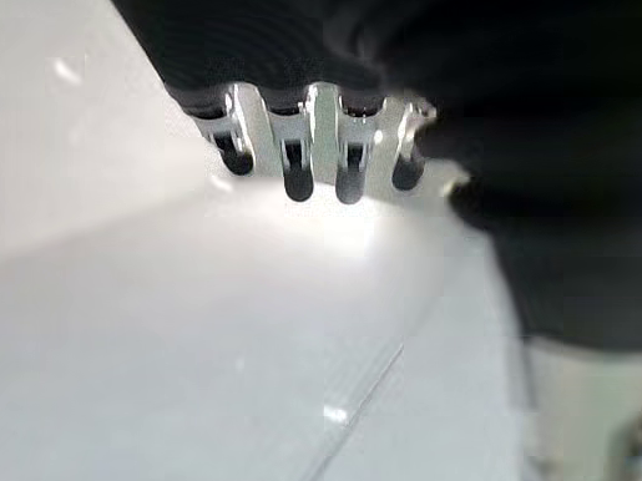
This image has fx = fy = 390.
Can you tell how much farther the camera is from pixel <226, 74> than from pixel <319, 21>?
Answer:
around 2.1 centimetres
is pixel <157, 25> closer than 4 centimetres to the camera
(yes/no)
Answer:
no
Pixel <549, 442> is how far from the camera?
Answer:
around 7.7 centimetres
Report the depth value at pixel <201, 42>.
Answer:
around 7.9 centimetres
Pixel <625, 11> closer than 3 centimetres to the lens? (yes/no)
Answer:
no
